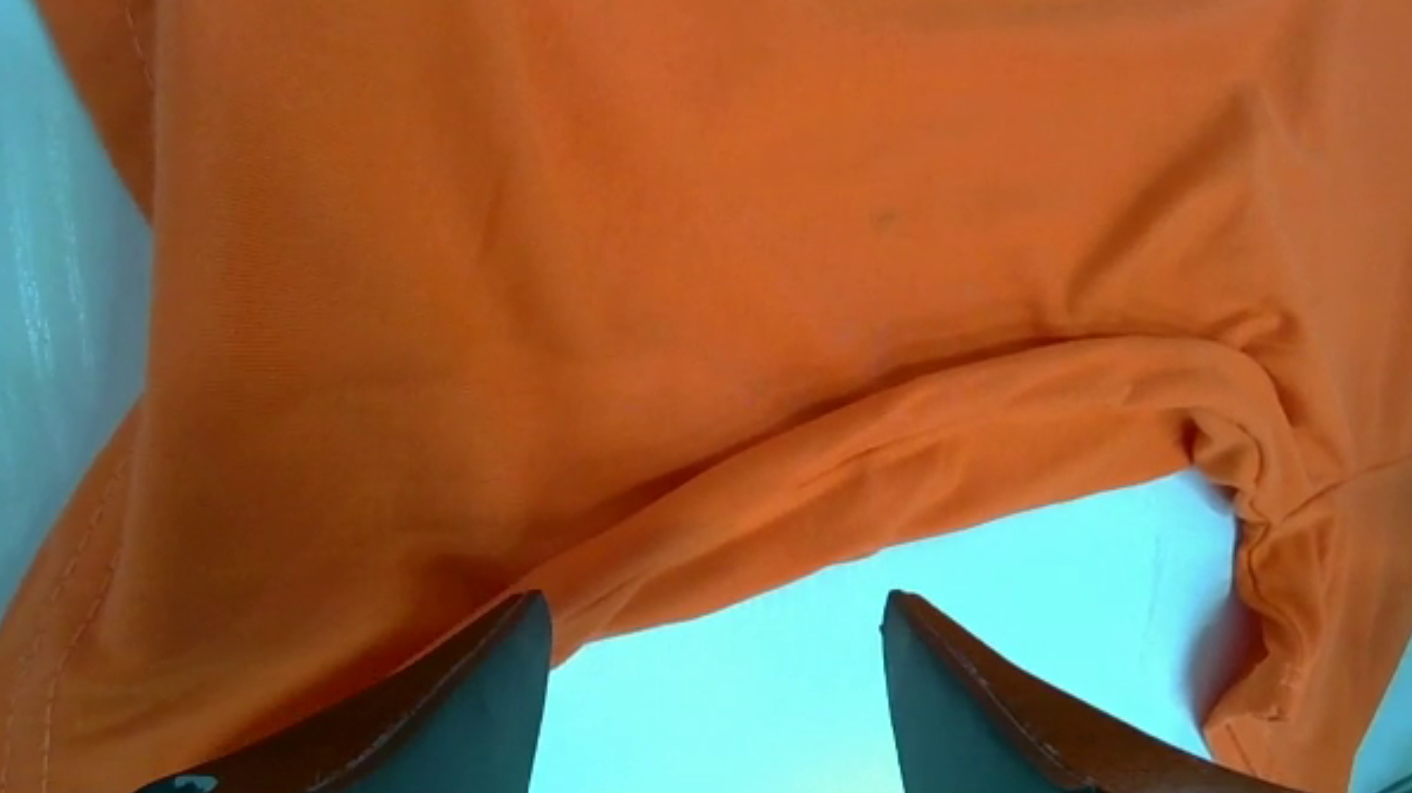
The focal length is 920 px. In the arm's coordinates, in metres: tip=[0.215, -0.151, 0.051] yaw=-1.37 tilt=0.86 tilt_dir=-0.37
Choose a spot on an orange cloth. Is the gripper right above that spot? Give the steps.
Orange cloth: pixel (636, 271)
Where the gripper would land: (586, 566)
Offset right in the picture ≈ 0.015 m
Offset up in the picture ≈ 0.056 m
Picture right, in the arm's axes = (cos(yaw), sin(yaw)) = (cos(-1.37), sin(-1.37)) = (0.199, -0.980)
Picture up, in the arm's axes = (-sin(yaw), cos(yaw)) = (0.980, 0.199)
Move = offset right · picture right + offset up · picture up = 0.015 · (0.199, -0.980) + 0.056 · (0.980, 0.199) = (0.058, -0.004) m
Goal = tip + move = (0.215, -0.151) + (0.058, -0.004) = (0.273, -0.155) m
Length of the move = √(0.058² + (-0.004)²) = 0.058 m
Lined up (within 0.02 m)? 0.058 ≥ 0.02, so no
